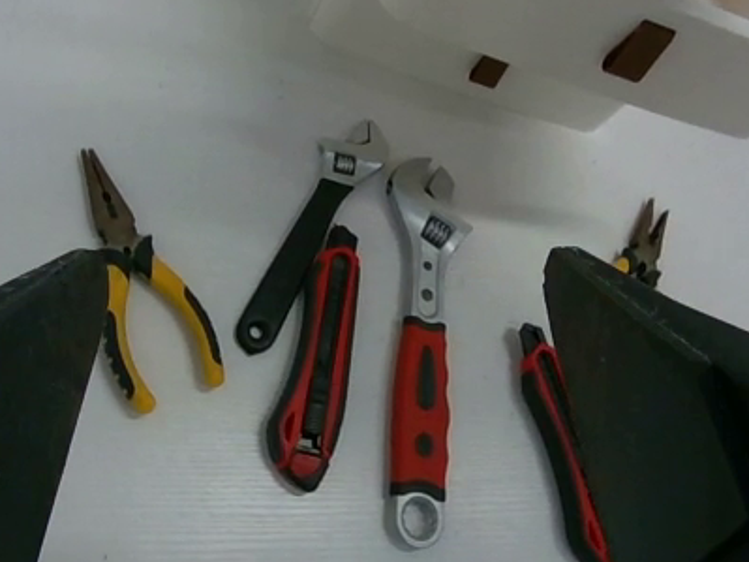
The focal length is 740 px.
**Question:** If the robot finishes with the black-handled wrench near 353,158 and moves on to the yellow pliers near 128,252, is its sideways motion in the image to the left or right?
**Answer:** left

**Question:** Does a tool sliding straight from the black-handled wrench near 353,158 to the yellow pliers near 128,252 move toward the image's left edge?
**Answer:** yes

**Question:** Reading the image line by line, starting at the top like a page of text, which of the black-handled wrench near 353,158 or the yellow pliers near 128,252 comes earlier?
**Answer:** the black-handled wrench

